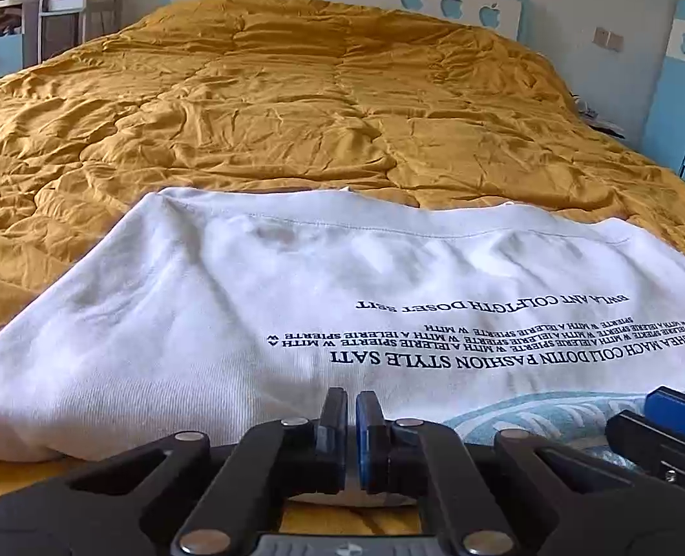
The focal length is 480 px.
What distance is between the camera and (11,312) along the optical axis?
0.194 meters

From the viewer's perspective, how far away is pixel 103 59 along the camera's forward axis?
1048 millimetres

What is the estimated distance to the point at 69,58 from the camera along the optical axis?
93.6 cm

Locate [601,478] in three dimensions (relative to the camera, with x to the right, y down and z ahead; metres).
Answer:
(0.048, 0.037, 0.075)

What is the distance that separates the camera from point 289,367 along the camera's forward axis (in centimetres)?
18.5

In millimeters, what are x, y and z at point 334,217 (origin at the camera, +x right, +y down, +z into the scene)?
(-6, -45, 365)

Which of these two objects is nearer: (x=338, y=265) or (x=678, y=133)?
(x=338, y=265)

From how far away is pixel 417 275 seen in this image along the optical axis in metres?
0.294

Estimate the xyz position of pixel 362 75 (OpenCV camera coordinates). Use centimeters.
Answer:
(5.5, -55.9, 125.1)

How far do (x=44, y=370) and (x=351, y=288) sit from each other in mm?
165

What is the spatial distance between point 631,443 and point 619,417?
0.012m

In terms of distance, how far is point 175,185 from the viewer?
0.407 metres

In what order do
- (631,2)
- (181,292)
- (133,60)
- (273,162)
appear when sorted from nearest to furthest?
(181,292)
(273,162)
(133,60)
(631,2)

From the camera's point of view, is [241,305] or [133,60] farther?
[133,60]

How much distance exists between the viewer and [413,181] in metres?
0.495

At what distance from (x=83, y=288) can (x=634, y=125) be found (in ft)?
8.471

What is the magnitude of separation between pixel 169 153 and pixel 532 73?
1.509 meters

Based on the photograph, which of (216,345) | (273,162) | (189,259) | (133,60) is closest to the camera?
(216,345)

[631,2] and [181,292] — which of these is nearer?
[181,292]

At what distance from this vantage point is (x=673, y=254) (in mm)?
347

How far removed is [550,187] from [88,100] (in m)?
0.681

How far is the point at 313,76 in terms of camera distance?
3.771 ft

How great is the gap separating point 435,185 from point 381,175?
5.7 centimetres
